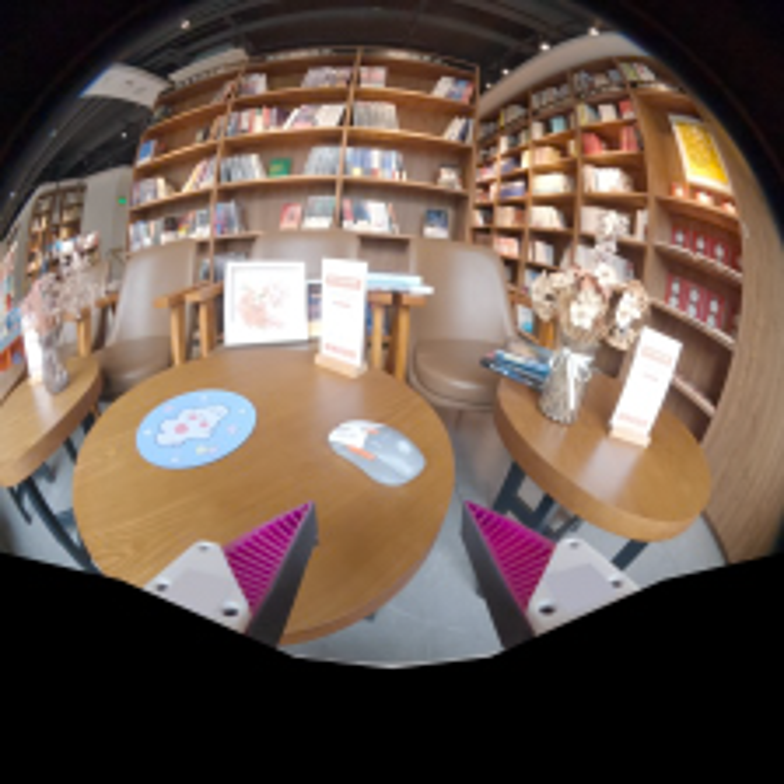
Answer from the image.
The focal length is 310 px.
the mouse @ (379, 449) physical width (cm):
6.3
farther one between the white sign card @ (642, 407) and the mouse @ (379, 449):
white sign card
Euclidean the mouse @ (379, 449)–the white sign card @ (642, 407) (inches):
19.7
